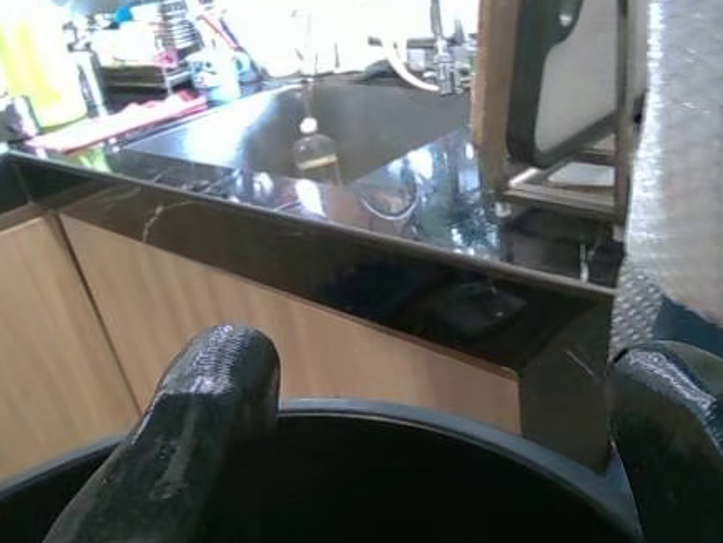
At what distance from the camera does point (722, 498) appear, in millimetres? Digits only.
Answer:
67
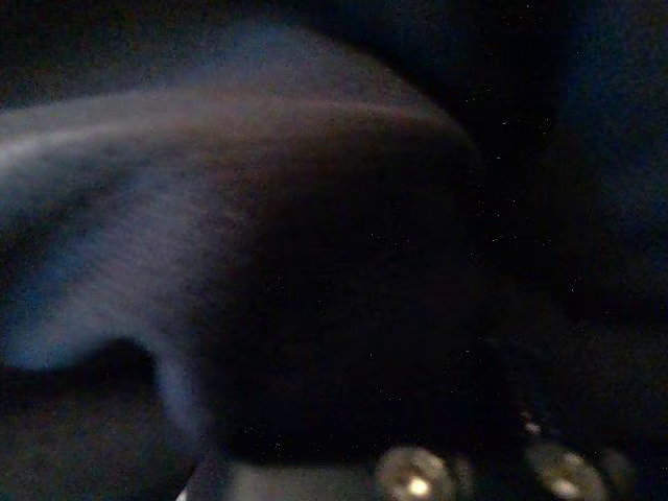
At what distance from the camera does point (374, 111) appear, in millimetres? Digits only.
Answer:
61
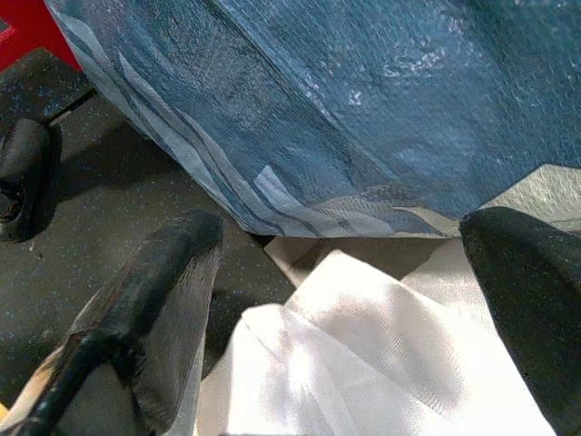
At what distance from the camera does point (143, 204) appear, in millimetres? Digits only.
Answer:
589
